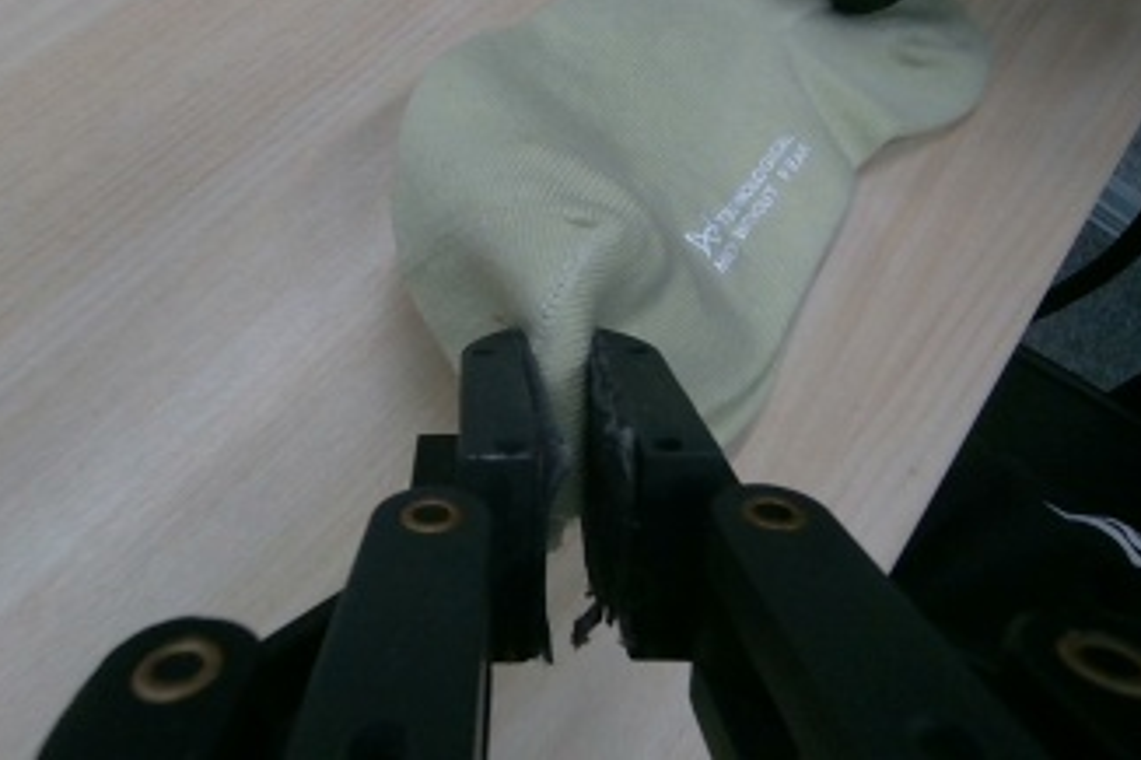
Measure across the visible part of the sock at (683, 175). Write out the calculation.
Real span ≈ 8.7 cm
Edge pixels: (556, 2), (789, 318)
Span in pixels = sqrt((789 - 556)^2 + (318 - 2)^2) = 393 px
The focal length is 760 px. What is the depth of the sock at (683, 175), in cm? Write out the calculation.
Depth = focal length * real span / span in pixels = 760 * 8.7 / 393 = 16.8 cm
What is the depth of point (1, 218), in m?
0.139
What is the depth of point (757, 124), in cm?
16.8
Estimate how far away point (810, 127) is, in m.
0.172
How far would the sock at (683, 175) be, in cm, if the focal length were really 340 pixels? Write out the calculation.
Depth = focal length * real span / span in pixels = 340 * 8.7 / 393 = 7.5 cm
